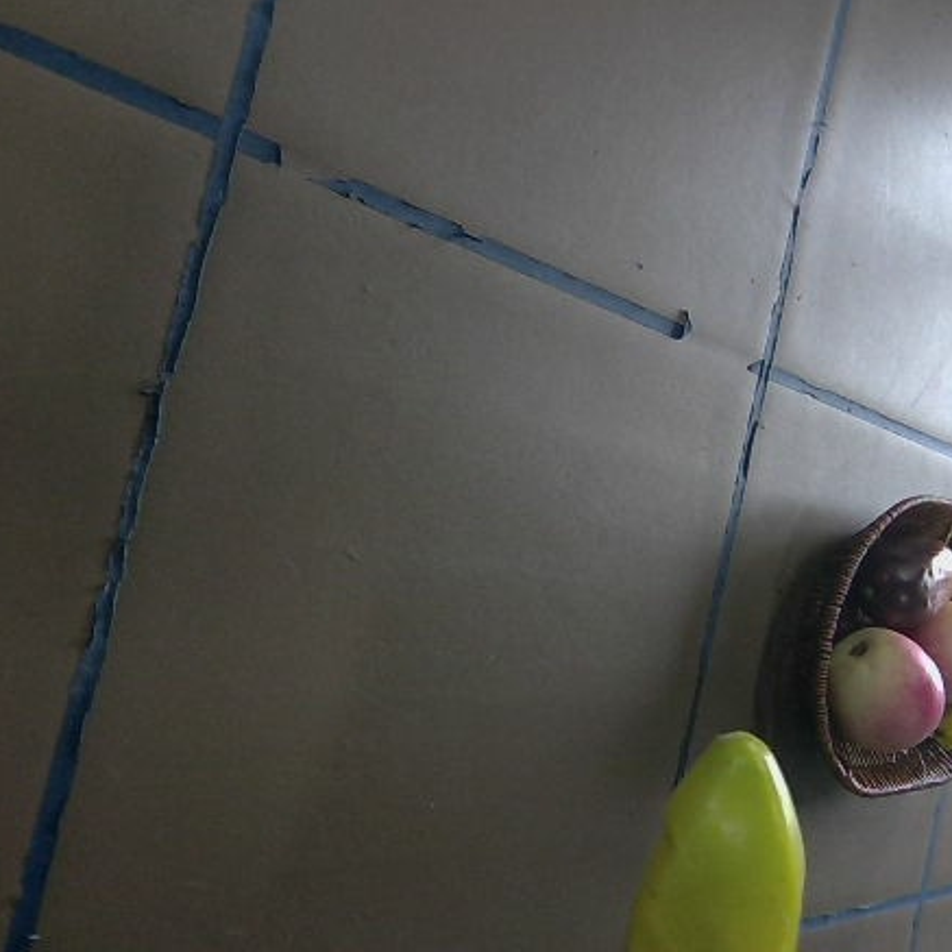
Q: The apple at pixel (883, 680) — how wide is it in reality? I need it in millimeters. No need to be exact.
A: 77 mm
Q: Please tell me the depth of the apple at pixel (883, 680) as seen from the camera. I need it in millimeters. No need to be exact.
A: 680 mm
